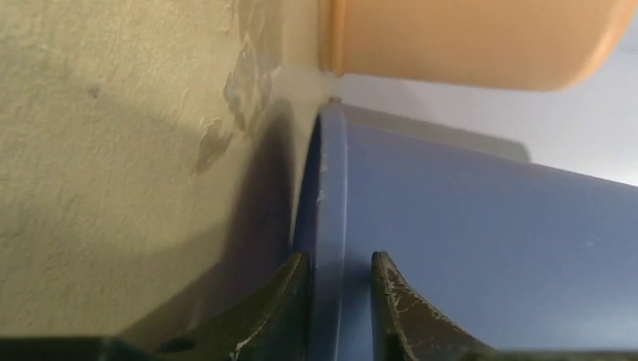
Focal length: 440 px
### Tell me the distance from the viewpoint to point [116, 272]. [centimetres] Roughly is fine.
9

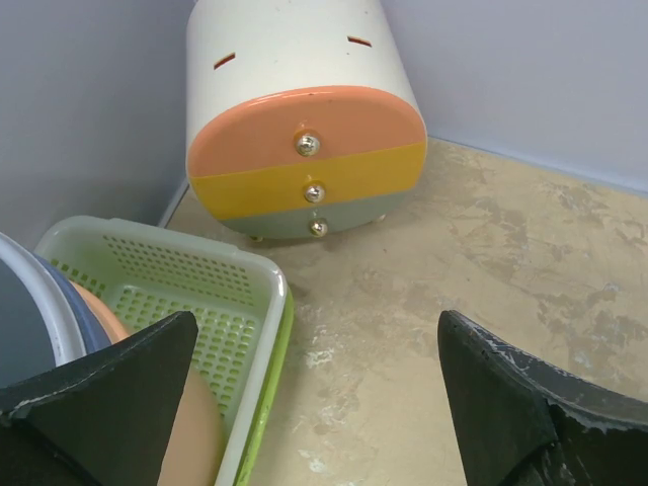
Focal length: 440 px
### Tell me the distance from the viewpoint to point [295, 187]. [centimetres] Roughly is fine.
43

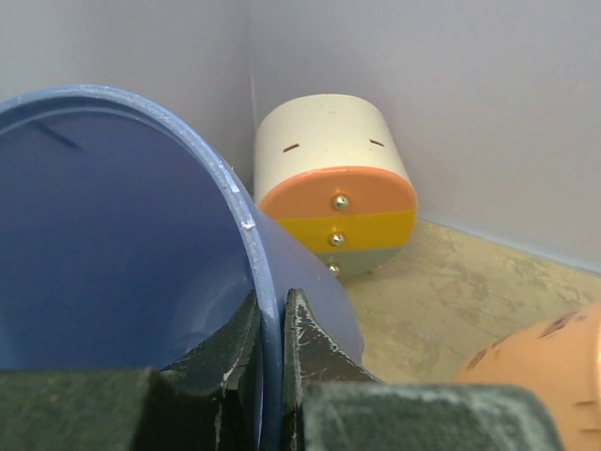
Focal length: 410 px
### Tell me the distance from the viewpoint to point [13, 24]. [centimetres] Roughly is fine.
33

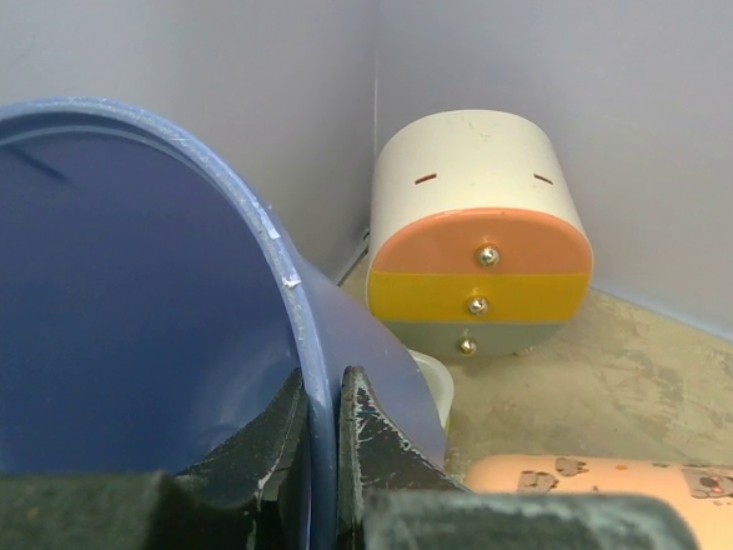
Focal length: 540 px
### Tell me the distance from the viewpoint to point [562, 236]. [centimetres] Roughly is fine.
50

